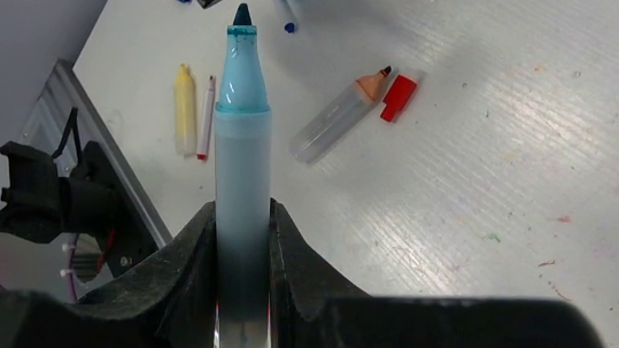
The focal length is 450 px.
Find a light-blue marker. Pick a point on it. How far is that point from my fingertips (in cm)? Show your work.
Where the fingertips would meet: pixel (244, 212), depth ≈ 14.9 cm
Light-blue marker: pixel (242, 107), depth ≈ 10.7 cm
Ahead = object depth - fingertip depth = 10.7 - 14.9 = -4.2 cm
Right of the fingertips ≈ 0.1 cm
Down from the fingertips ≈ -3.0 cm
Distance = sqrt(ahead^2 + right^2 + down^2) = sqrt((-4.2)^2 + 0.1^2 + (-3.0)^2) = 5.2 cm
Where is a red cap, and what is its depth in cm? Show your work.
Pixel: (403, 89)
Opposite edges: (384, 118), (408, 79)
Size in pixels = sqrt((408 - 384)^2 + (118 - 79)^2) = 46 px
Physical size ≈ 3.2 cm
Distance from the camera = focal length * physical size / size in pixels = 450 * 3.2 / 46 = 31.3 cm
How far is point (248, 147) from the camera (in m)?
0.109
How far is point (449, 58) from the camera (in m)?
0.316
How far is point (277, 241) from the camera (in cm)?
10.4
